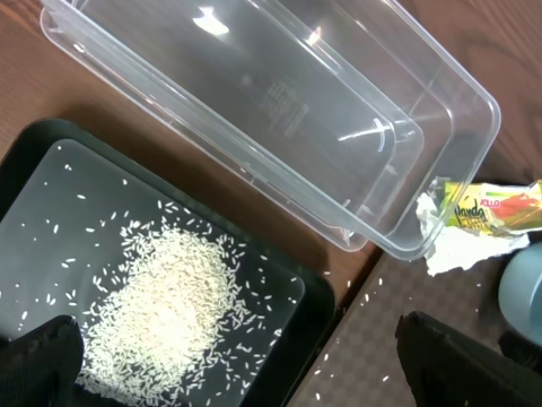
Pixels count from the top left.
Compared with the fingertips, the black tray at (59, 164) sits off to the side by 13.5 centimetres left.
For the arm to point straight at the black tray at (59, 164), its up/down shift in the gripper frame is 2.4 centimetres down.
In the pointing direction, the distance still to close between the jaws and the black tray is 19.3 centimetres.
